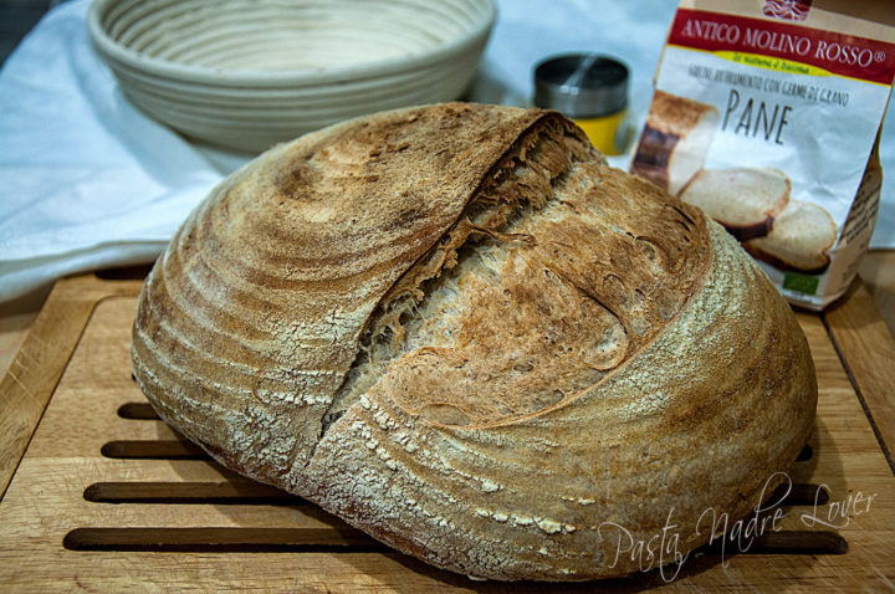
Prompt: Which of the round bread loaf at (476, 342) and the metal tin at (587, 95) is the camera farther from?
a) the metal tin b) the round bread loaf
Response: a

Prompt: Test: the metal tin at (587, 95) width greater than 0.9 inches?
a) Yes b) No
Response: a

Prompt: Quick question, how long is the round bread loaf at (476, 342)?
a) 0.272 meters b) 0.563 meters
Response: a

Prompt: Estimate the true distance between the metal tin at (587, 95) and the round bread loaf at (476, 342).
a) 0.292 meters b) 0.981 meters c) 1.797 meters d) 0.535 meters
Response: a

